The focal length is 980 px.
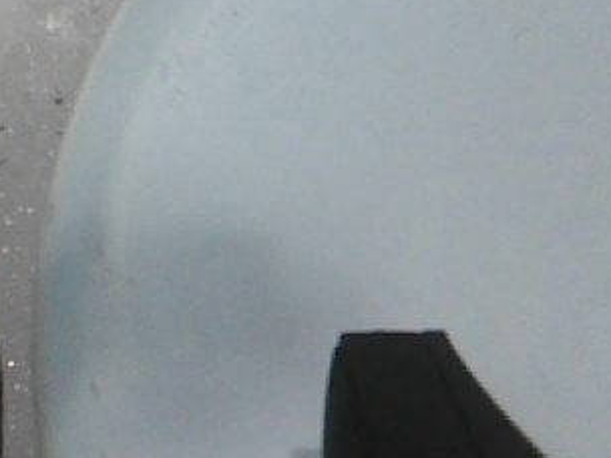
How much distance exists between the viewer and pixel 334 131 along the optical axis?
16.3cm

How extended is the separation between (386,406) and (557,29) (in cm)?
9.4

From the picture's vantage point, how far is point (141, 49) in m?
0.153

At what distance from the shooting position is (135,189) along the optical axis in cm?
15.4

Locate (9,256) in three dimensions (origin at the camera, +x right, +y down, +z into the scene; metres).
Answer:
(-0.046, 0.004, 0.149)

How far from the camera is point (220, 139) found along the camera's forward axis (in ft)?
0.519

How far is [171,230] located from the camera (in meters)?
0.155

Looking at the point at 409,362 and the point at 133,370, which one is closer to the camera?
the point at 409,362

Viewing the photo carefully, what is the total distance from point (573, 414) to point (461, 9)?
0.069 m

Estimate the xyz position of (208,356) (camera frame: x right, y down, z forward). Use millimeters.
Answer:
(-15, 20, 155)

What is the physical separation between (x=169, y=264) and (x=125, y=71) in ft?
0.102

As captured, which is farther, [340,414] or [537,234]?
[537,234]

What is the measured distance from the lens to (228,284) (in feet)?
0.513

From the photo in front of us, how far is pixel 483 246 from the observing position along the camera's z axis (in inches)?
6.56

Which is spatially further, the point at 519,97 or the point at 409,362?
the point at 519,97

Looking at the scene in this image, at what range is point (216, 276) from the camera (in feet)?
0.512

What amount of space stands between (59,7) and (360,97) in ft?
0.169

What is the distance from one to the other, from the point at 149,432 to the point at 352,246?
44 millimetres

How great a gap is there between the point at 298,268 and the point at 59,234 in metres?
0.039

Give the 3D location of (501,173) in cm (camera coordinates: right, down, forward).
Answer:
(3.2, -0.9, 16.9)

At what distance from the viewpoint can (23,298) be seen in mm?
148
